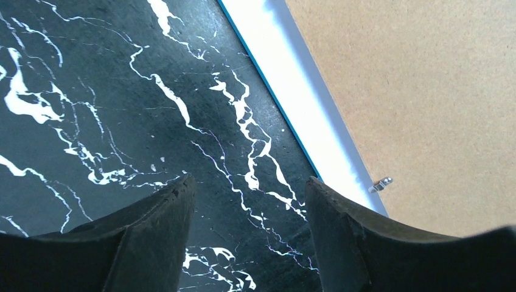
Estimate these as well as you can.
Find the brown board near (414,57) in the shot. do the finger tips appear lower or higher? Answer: lower
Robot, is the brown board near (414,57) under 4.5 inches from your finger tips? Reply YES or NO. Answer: NO
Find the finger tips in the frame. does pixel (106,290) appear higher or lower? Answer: lower
